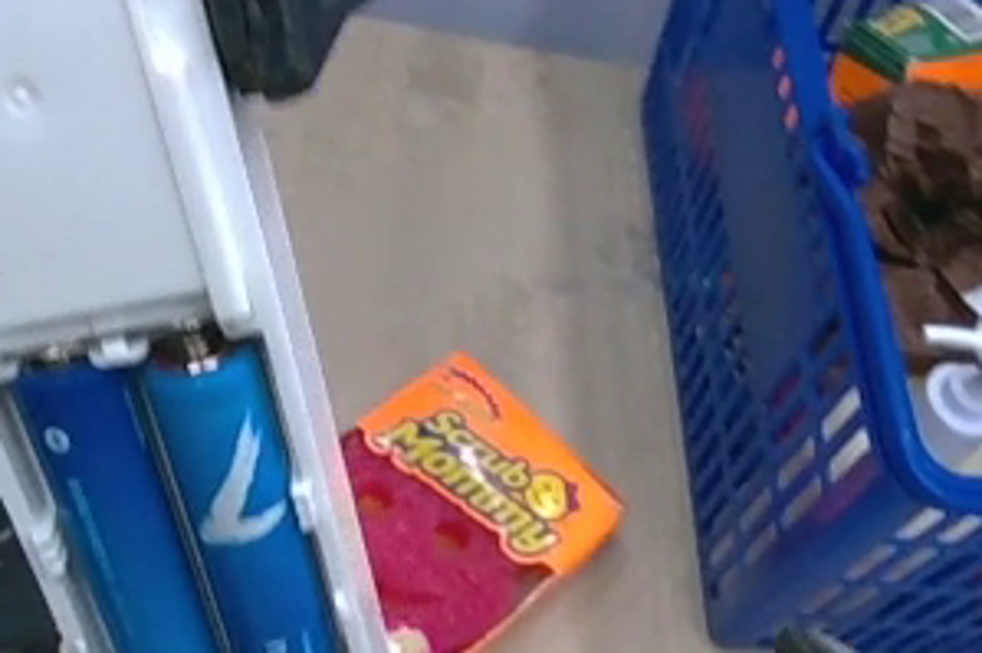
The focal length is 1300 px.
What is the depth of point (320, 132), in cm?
66.3
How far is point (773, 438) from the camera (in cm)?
49.8
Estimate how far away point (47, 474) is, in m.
0.12
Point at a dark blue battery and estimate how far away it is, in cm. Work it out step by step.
Location: (83, 415)
Opposite edges: (78, 561), (180, 524)
Size in pixels = √((180 − 78)² + (561 − 524)²) = 109 px
True size ≈ 1.0 cm
Distance from the camera = focal length × true size / size in pixels = 1300 × 1.0 / 109 = 11.9 cm
